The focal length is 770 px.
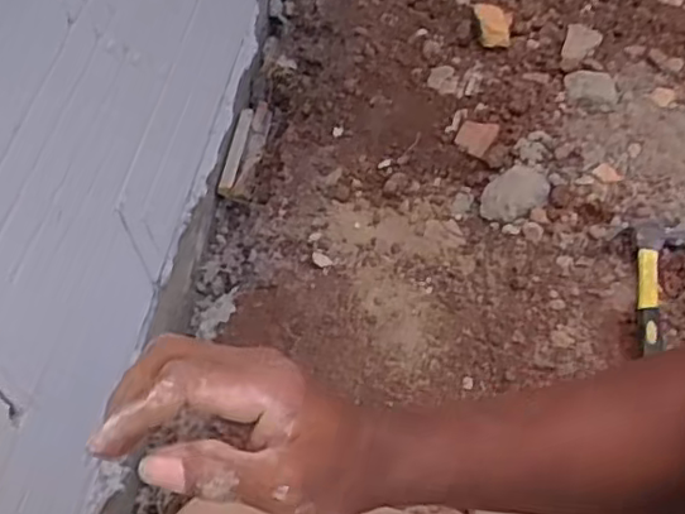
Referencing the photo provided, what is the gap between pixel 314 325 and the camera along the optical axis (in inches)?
36.23

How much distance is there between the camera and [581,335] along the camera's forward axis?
0.860 metres

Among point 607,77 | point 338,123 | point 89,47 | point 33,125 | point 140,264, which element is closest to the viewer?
point 33,125

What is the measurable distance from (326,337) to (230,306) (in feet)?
0.531

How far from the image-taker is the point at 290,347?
0.922m

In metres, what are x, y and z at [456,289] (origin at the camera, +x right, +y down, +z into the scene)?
(0.135, 0.039, 0.907)

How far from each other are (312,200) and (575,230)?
34.8cm

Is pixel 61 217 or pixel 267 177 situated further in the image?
pixel 267 177

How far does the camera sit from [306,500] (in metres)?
0.326

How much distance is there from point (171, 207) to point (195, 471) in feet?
2.242

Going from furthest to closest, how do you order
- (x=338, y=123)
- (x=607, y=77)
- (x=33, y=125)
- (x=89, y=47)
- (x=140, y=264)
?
(x=338, y=123) → (x=607, y=77) → (x=140, y=264) → (x=89, y=47) → (x=33, y=125)

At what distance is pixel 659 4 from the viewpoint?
103.5cm

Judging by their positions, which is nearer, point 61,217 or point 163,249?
point 61,217

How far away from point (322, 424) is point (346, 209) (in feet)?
2.218

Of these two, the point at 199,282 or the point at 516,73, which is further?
the point at 199,282

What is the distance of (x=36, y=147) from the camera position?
0.627 m

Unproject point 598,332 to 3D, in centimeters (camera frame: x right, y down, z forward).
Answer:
(28.7, 8.5, 85.8)

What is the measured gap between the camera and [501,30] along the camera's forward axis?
107.9 centimetres

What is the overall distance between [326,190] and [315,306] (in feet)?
0.597

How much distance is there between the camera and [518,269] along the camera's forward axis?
902 millimetres

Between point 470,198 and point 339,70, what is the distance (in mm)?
327

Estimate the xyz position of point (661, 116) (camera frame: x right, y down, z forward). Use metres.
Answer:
(0.405, -0.178, 0.964)

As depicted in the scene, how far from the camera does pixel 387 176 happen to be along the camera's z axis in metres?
1.008
